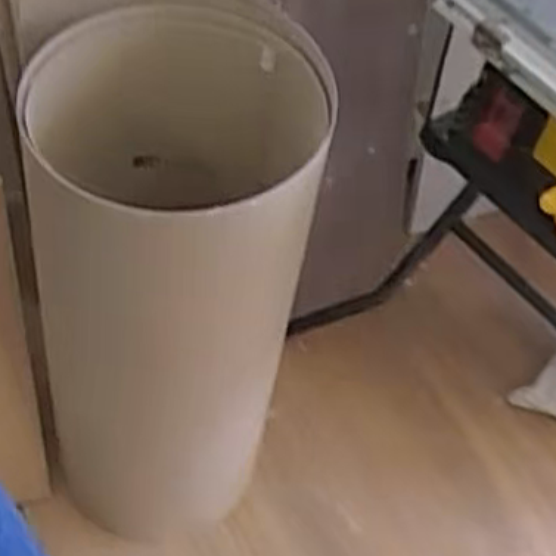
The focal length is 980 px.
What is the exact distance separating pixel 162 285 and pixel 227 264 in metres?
0.108

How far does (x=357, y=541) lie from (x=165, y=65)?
0.871 m

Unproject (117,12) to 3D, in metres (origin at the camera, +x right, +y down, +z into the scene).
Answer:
(-0.188, -0.307, 1.154)

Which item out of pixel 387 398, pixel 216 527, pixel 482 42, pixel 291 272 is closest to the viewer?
pixel 482 42

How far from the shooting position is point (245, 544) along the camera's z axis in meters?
1.624

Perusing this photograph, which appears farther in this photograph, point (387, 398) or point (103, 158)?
point (387, 398)

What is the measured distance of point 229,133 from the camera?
1.277 metres

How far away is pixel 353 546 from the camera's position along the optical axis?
1.640 meters

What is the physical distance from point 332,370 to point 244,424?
31.5 centimetres

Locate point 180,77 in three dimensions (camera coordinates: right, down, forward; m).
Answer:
(-0.121, -0.245, 1.218)

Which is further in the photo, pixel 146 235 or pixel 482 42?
pixel 146 235

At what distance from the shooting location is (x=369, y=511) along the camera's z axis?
1670 mm

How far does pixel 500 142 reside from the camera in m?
1.314

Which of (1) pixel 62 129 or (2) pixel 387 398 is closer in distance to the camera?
(1) pixel 62 129

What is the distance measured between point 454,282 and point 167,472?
628 millimetres

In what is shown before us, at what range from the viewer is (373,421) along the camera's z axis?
1.748 metres

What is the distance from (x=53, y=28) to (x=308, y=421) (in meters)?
0.848

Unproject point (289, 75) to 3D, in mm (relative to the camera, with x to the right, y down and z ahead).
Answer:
(12, -241, 1202)

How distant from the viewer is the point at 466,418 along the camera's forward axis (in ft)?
5.796

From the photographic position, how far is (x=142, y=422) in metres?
1.535

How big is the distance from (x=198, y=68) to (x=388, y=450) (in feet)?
2.689

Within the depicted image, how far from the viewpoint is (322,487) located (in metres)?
1.692

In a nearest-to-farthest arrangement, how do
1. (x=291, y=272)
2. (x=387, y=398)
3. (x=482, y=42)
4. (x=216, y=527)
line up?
(x=482, y=42) < (x=291, y=272) < (x=216, y=527) < (x=387, y=398)
